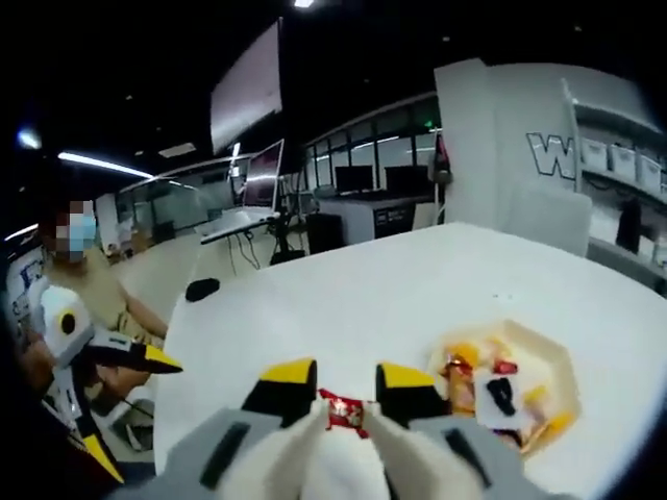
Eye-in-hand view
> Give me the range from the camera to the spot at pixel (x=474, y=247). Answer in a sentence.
The image puts the spot at pixel (x=474, y=247) at a depth of 63.6 cm.
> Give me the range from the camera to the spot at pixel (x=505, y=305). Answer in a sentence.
The image puts the spot at pixel (x=505, y=305) at a depth of 32.3 cm.
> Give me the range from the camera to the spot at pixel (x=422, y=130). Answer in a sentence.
The image puts the spot at pixel (x=422, y=130) at a depth of 282.0 cm.
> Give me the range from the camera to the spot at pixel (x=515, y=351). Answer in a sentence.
The image puts the spot at pixel (x=515, y=351) at a depth of 20.8 cm.
